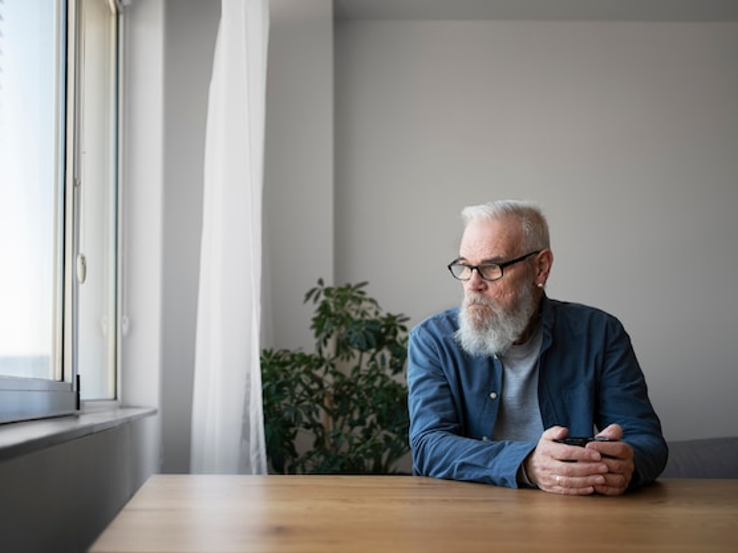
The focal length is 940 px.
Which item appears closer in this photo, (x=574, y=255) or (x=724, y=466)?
(x=724, y=466)

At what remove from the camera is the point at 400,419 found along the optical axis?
379cm

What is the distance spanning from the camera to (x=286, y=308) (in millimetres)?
4601

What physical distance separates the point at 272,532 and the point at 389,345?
8.58ft

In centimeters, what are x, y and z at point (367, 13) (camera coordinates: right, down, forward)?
(-1, -137, 490)

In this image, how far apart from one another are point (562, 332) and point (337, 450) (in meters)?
1.58

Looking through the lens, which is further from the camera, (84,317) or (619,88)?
(619,88)

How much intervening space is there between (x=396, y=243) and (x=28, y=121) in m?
2.90

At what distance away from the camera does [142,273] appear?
3522mm

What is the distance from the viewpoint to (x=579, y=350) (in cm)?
237

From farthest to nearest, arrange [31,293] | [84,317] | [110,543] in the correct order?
[84,317] > [31,293] > [110,543]

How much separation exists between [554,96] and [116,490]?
133 inches

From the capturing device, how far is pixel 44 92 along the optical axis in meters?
2.39

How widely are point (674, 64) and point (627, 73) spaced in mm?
269

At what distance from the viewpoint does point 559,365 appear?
2.36 metres

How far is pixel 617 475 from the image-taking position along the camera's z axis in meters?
1.75

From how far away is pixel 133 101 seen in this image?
355 cm

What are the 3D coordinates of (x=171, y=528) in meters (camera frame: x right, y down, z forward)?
(-0.27, 0.35, 1.31)

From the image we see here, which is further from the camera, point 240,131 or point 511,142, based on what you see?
point 511,142

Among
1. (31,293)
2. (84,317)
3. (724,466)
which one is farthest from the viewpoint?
(724,466)

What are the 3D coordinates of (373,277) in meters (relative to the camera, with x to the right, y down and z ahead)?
(0.02, 0.01, 4.90)

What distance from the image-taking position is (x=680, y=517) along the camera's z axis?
1452 millimetres

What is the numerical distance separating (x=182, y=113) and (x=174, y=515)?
2.64 metres
